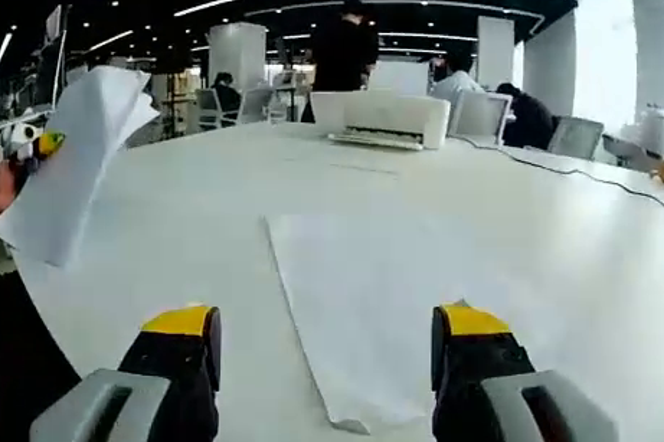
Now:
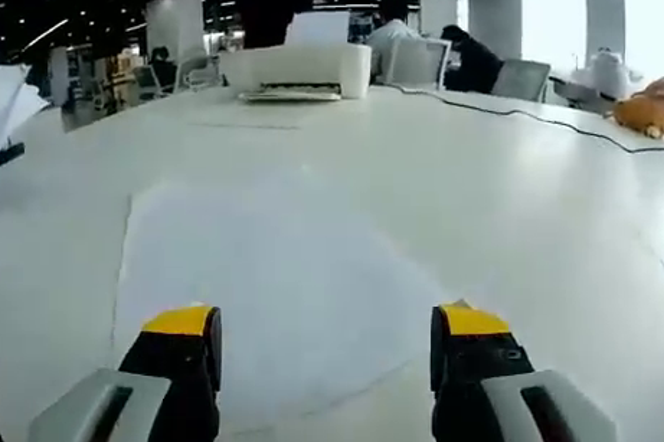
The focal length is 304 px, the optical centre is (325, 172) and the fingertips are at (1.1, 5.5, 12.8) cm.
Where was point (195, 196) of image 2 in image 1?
[316, 229]
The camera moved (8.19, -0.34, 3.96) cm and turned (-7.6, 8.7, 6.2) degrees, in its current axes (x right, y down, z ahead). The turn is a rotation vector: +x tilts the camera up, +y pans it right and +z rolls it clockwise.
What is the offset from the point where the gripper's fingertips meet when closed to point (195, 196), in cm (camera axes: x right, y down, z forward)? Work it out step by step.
Same point in image 1: (316, 229)
Lens distortion: too large to triangulate
Depth by eye ≈ 31.1 cm
Right of the camera ≈ -14.2 cm
Down from the camera ≈ 2.6 cm
From the fingertips = (right, down, depth) − fingertips = (-14.2, 2.6, 31.1) − (1.1, 5.5, 12.8) = (-15.3, -2.9, 18.3) cm
Would the fingertips close on that exact spot? no
